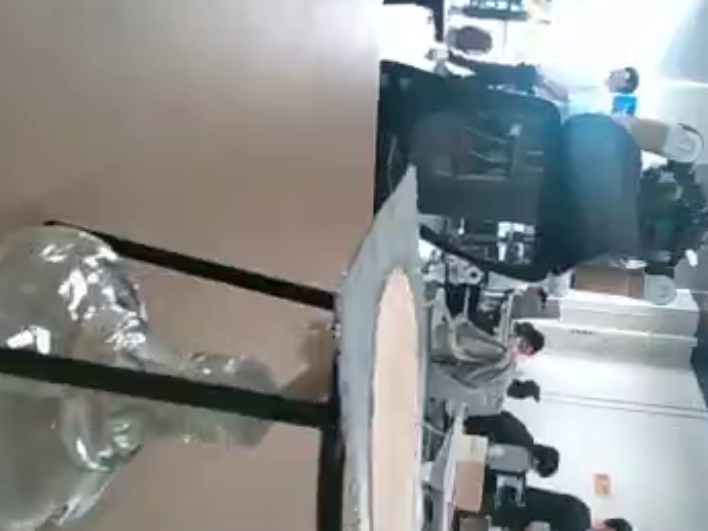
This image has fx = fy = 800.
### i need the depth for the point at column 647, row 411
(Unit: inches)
231.2 in from the camera.

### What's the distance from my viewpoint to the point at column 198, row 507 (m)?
Looks like 0.421 m.

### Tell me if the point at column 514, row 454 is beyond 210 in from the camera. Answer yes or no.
No

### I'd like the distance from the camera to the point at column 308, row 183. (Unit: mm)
It's about 579 mm away.

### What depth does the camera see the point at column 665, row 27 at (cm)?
It's about 555.9 cm away.

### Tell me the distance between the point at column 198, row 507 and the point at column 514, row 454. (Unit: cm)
roughly 245.0 cm

